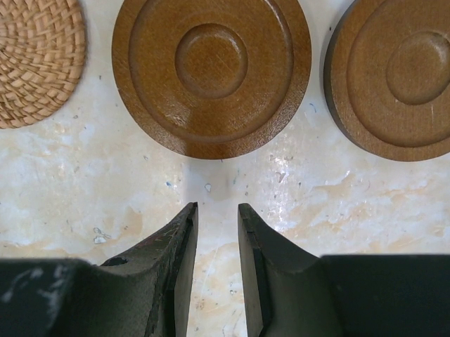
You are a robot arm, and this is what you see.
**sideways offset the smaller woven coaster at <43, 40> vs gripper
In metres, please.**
Roughly 0.097 metres left for the smaller woven coaster at <43, 40>.

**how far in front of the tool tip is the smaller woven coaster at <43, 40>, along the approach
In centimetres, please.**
Around 7.3 centimetres forward.

